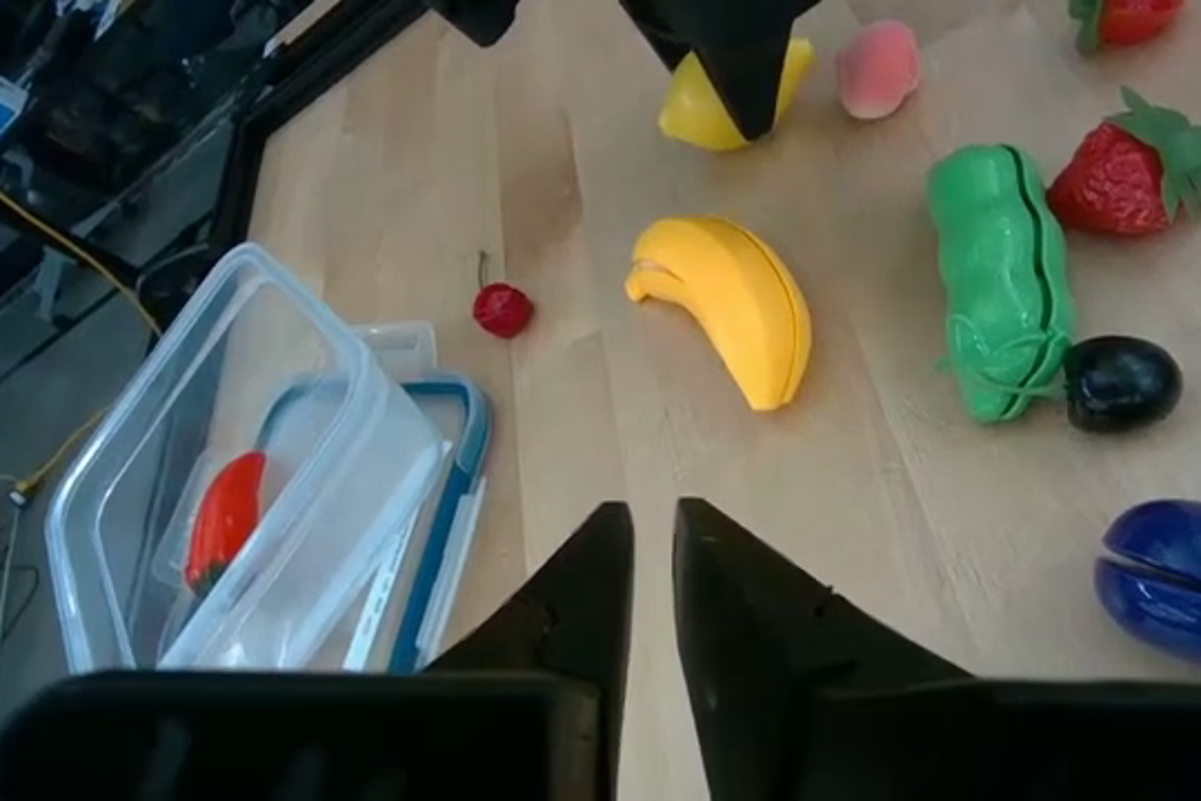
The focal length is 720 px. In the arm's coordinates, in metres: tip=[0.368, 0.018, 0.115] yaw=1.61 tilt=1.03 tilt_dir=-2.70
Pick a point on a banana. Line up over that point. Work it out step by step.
Banana: at (708, 268)
Where the gripper would land: (868, 674)
Error right in the image ≈ -0.019 m
Error up in the image ≈ 0.131 m
Image right, in the arm's axes = (cos(yaw), sin(yaw)) = (cos(1.61), sin(1.61)) = (-0.039, 0.999)
Image up, in the arm's axes = (-sin(yaw), cos(yaw)) = (-0.999, -0.039)
Move = error right × image right + error up × image up = -0.019 × (-0.039, 0.999) + 0.131 × (-0.999, -0.039) = (-0.130, -0.024) m
New position = tip + move = (0.368, 0.018) + (-0.130, -0.024) = (0.238, -0.006) m
Distance to move = √((-0.130)² + (-0.024)²) = 0.132 m
Lined up to begin with (within 0.02 m)? 0.132 ≥ 0.02, so no
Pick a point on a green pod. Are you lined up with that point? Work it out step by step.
Green pod: at (999, 232)
Where the gripper would land: (868, 674)
Error right in the image ≈ 0.065 m
Error up in the image ≈ 0.107 m
Image right, in the arm's axes = (cos(yaw), sin(yaw)) = (cos(1.61), sin(1.61)) = (-0.039, 0.999)
Image up, in the arm's axes = (-sin(yaw), cos(yaw)) = (-0.999, -0.039)
Move = error right × image right + error up × image up = 0.065 × (-0.039, 0.999) + 0.107 × (-0.999, -0.039) = (-0.109, 0.061) m
New position = tip + move = (0.368, 0.018) + (-0.109, 0.061) = (0.259, 0.079) m
Distance to move = √((-0.109)² + 0.061²) = 0.125 m
Lined up (within 0.02 m)? 0.125 ≥ 0.02, so no
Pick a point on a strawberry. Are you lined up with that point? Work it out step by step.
Strawberry: at (1139, 174)
Where the gripper would land: (868, 674)
Error right in the image ≈ 0.099 m
Error up in the image ≈ 0.110 m
Image right, in the arm's axes = (cos(yaw), sin(yaw)) = (cos(1.61), sin(1.61)) = (-0.039, 0.999)
Image up, in the arm's axes = (-sin(yaw), cos(yaw)) = (-0.999, -0.039)
Move = error right × image right + error up × image up = 0.099 × (-0.039, 0.999) + 0.110 × (-0.999, -0.039) = (-0.114, 0.095) m
New position = tip + move = (0.368, 0.018) + (-0.114, 0.095) = (0.254, 0.113) m
Distance to move = √((-0.114)² + 0.095²) = 0.148 m
Lined up (within 0.02 m)? 0.148 ≥ 0.02, so no
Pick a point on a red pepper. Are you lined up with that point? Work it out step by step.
Red pepper: at (230, 510)
Where the gripper would land: (868, 674)
Error right in the image ≈ -0.276 m
Error up in the image ≈ 0.102 m
Image right, in the arm's axes = (cos(yaw), sin(yaw)) = (cos(1.61), sin(1.61)) = (-0.039, 0.999)
Image up, in the arm's axes = (-sin(yaw), cos(yaw)) = (-0.999, -0.039)
Move = error right × image right + error up × image up = -0.276 × (-0.039, 0.999) + 0.102 × (-0.999, -0.039) = (-0.091, -0.280) m
New position = tip + move = (0.368, 0.018) + (-0.091, -0.280) = (0.277, -0.262) m
Distance to move = √((-0.091)² + (-0.280)²) = 0.294 m
Lined up (within 0.02 m)? 0.294 ≥ 0.02, so no
